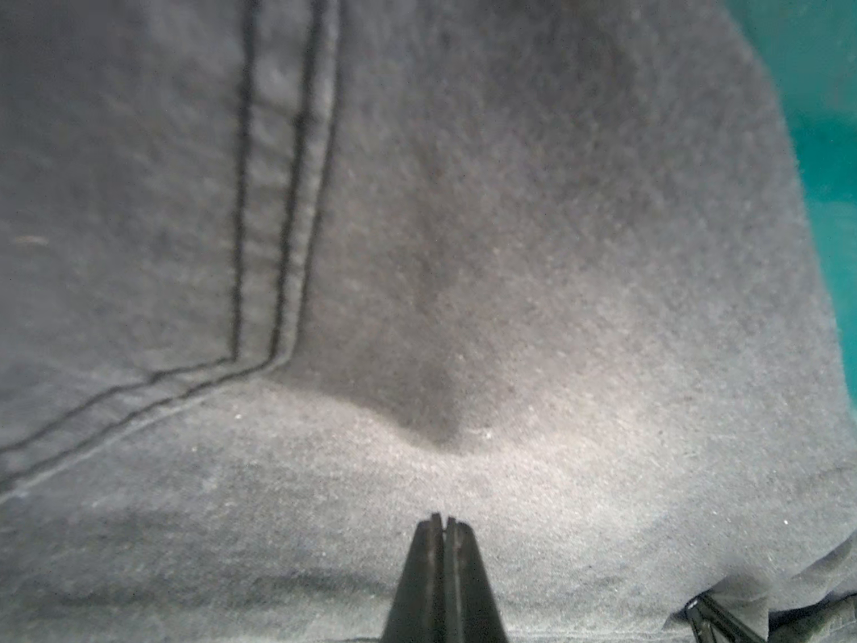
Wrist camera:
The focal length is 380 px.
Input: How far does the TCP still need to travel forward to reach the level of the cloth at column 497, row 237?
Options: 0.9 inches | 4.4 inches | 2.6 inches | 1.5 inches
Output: 0.9 inches
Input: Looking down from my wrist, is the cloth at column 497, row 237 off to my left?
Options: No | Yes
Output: No
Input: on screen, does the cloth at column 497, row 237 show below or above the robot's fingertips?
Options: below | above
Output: above
